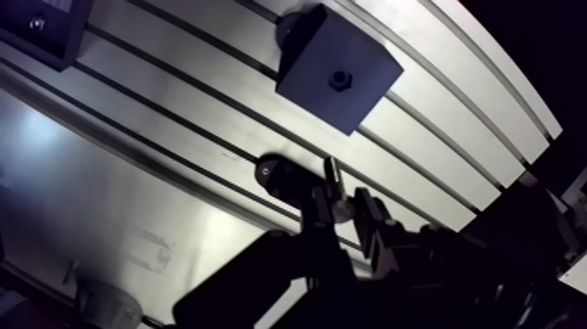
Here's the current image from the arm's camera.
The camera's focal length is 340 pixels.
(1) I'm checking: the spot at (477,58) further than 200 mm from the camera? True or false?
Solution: True.
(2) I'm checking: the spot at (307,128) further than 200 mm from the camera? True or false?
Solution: True.
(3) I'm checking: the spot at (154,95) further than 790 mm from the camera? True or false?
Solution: False.
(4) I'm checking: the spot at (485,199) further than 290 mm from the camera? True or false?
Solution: True.
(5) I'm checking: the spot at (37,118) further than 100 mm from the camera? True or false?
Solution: True.
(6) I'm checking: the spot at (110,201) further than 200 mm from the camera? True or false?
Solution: True.
